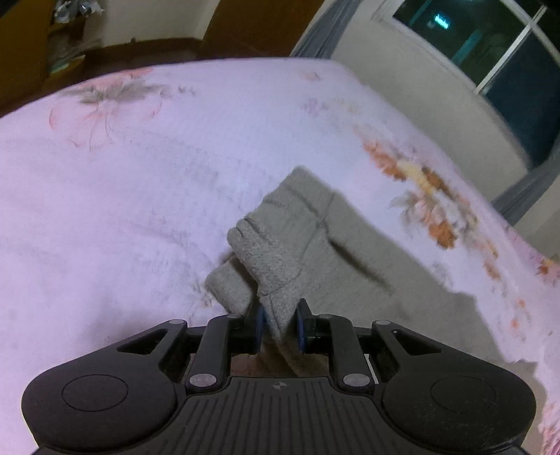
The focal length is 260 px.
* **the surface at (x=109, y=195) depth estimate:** 16.2 cm.
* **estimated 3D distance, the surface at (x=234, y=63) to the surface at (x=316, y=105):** 17.7 cm.
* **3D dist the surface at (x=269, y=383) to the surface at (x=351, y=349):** 2.8 cm.
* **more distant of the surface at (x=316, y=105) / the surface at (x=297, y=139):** The surface at (x=316, y=105).
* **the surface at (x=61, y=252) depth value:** 12.4 cm.
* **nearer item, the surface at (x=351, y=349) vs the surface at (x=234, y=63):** The surface at (x=351, y=349).
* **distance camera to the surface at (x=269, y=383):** 6.0 cm.
